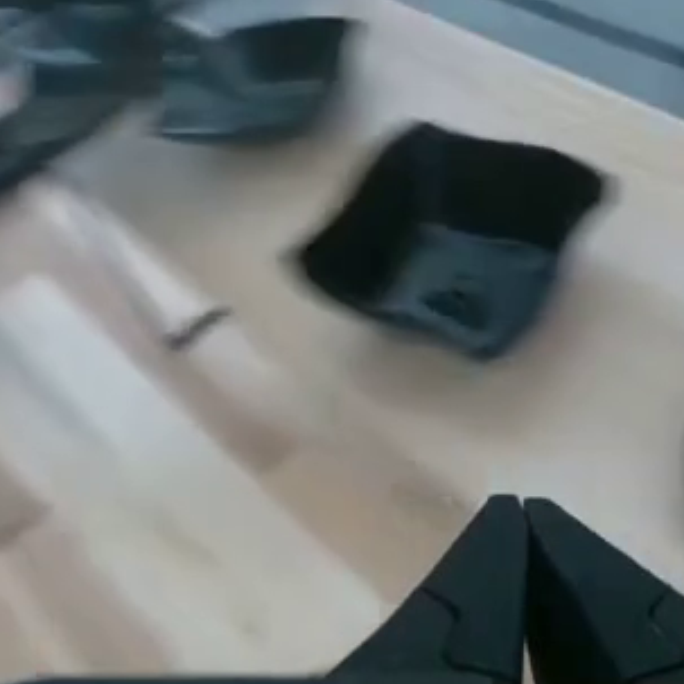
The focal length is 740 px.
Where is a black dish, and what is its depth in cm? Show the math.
Position in the image: (434, 253)
Edge pixels: (362, 180), (551, 281)
Size in pixels = sqrt((551 - 362)**2 + (281 - 180)**2) = 214 px
Physical size ~ 8.0 cm
Depth = focal length * physical size / size in pixels = 740 * 8.0 / 214 = 27.7 cm
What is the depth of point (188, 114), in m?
0.34
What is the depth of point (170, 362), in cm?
47.5
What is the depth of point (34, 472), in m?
0.44
